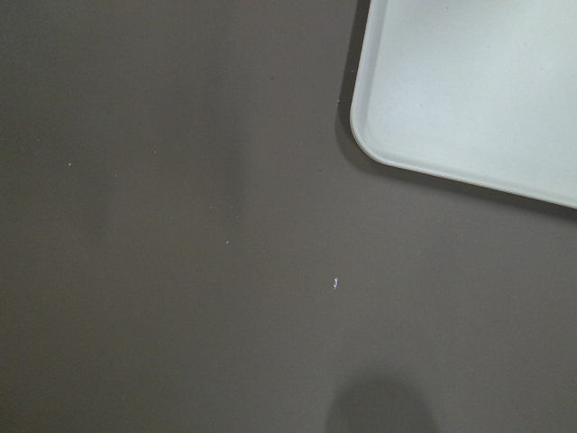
Could you estimate how far pixel (x=179, y=77) is from the camera, in centimetres? Digits only.
28.2

Pixel (x=222, y=107) and pixel (x=20, y=58): distance, in centimetres? Digits only.
13.1

So how far away from us is pixel (x=193, y=151) in this picture, in centimetres? Digits only.
28.1

Report the depth value at pixel (x=449, y=147). (Unit: centimetres) Digits only.
30.8

For the log: distance between pixel (x=193, y=151) and pixel (x=224, y=323), in centimetres? Digits only.
11.7

Estimate how far from the lens pixel (x=224, y=323) is. (Unit: centimetres) Digits only.
27.9

Depth reading at pixel (x=222, y=107), in centimetres? Digits only.
28.5

I'd like the distance from the camera to pixel (x=20, y=58). (Unit: centimetres) Digits only.
26.7

